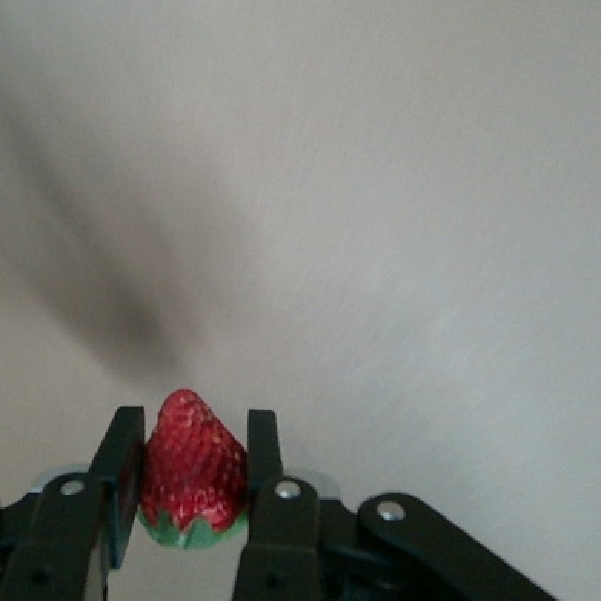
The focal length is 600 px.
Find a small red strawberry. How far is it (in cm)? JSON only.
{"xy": [194, 478], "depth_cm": 13.2}
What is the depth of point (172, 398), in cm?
15.4
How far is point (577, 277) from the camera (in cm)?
20.7
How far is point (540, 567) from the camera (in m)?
0.232
